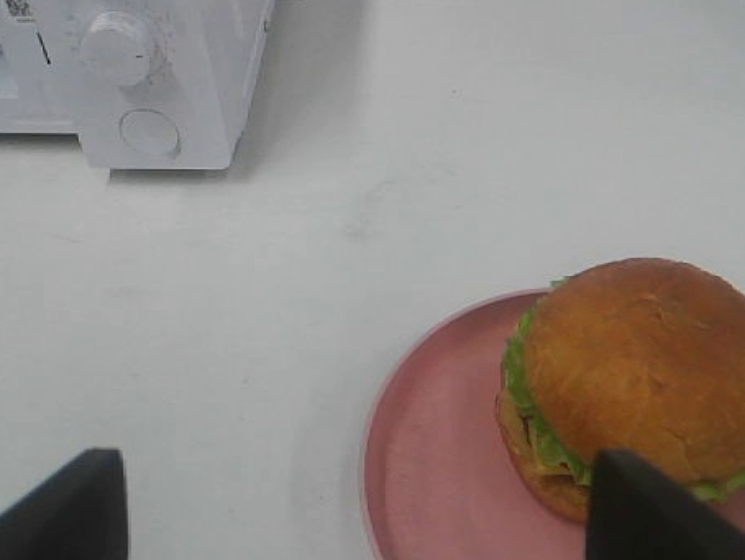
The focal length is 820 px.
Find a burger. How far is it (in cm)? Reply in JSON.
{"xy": [645, 357], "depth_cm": 30.7}
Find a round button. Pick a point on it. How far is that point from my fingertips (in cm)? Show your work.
Where the fingertips would meet: at (360, 504), depth ≈ 12.0 cm
Round button: at (150, 133), depth ≈ 50.8 cm
Forward = object depth - fingertip depth = 50.8 - 12.0 = 38.8 cm
Right of the fingertips ≈ -13.0 cm
Down from the fingertips ≈ -12.9 cm
Total distance = sqrt(forward^2 + right^2 + down^2) = sqrt(38.8^2 + (-13.0)^2 + (-12.9)^2) = 42.9 cm
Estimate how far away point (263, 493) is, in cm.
39.0
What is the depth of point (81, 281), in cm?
48.8
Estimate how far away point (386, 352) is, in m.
0.443
